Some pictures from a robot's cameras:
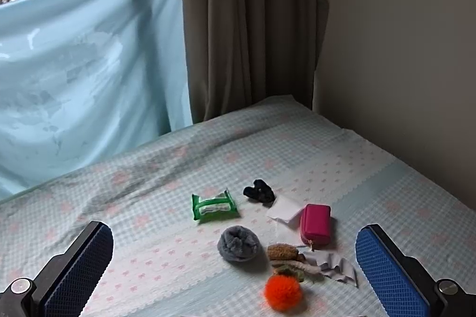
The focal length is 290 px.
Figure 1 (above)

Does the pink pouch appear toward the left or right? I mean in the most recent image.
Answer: right
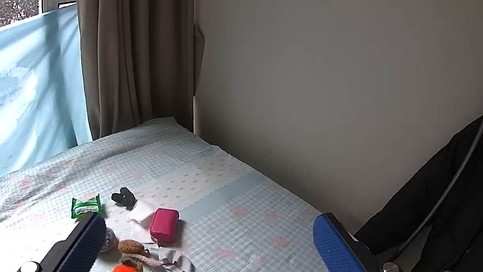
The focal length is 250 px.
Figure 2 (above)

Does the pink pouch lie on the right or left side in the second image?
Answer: left
